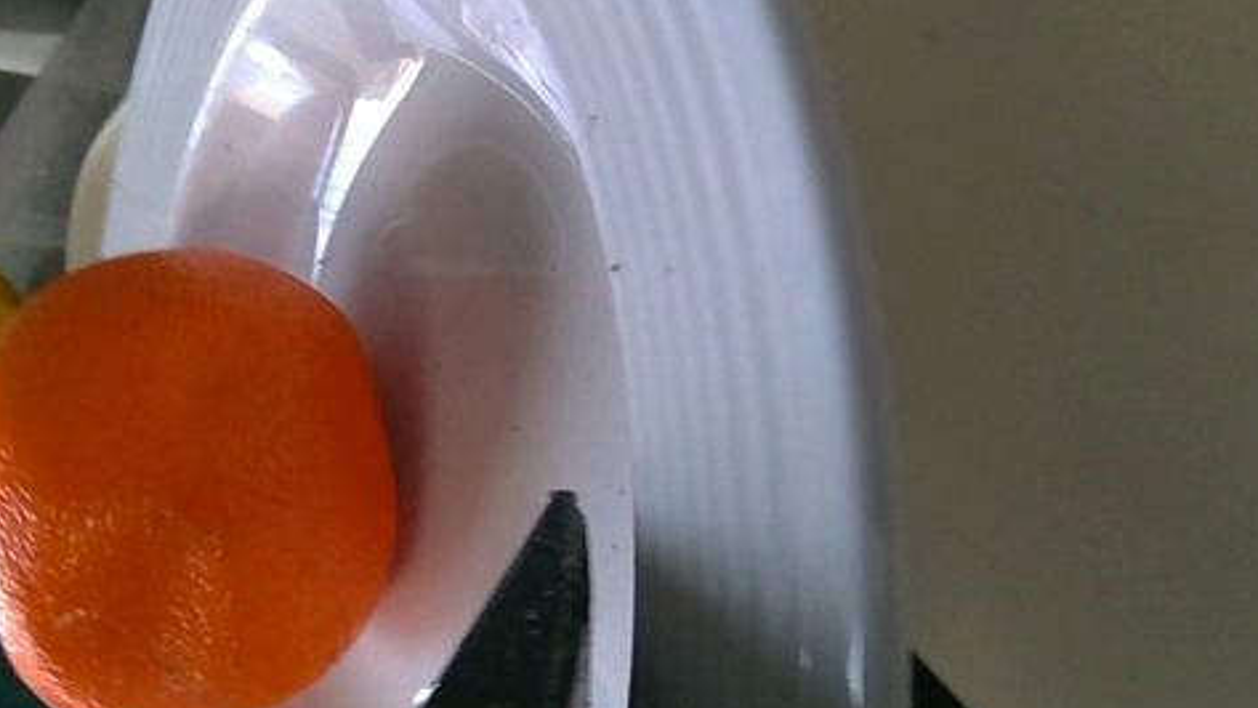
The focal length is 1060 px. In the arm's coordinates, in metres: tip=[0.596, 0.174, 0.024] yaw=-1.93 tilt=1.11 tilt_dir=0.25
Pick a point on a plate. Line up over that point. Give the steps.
Plate: at (477, 70)
Where the gripper would land: (878, 540)
Error right in the picture ≈ -0.039 m
Error up in the picture ≈ 0.065 m
Picture right, in the arm's axes = (cos(yaw), sin(yaw)) = (cos(-1.93), sin(-1.93)) = (-0.352, -0.936)
Picture up, in the arm's axes = (-sin(yaw), cos(yaw)) = (0.936, -0.352)
Move = error right * picture right + error up * picture up = -0.039 * (-0.352, -0.936) + 0.065 * (0.936, -0.352) = (0.075, 0.014) m
Goal = tip + move = (0.596, 0.174) + (0.075, 0.014) = (0.671, 0.188) m
Distance to move = sqrt(0.075^2 + 0.014^2) = 0.076 m
Lined up to begin with (within 0.02 m)? 0.076 >= 0.02, so no
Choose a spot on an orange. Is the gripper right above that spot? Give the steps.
Orange: at (187, 464)
Where the gripper would land: (878, 540)
Error right in the picture ≈ -0.070 m
Error up in the picture ≈ 0.010 m
Picture right, in the arm's axes = (cos(yaw), sin(yaw)) = (cos(-1.93), sin(-1.93)) = (-0.352, -0.936)
Picture up, in the arm's axes = (-sin(yaw), cos(yaw)) = (0.936, -0.352)
Move = error right * picture right + error up * picture up = -0.070 * (-0.352, -0.936) + 0.010 * (0.936, -0.352) = (0.034, 0.062) m
Goal = tip + move = (0.596, 0.174) + (0.034, 0.062) = (0.630, 0.236) m
Distance to move = sqrt(0.034^2 + 0.062^2) = 0.071 m
Lined up (within 0.02 m)? 0.071 >= 0.02, so no
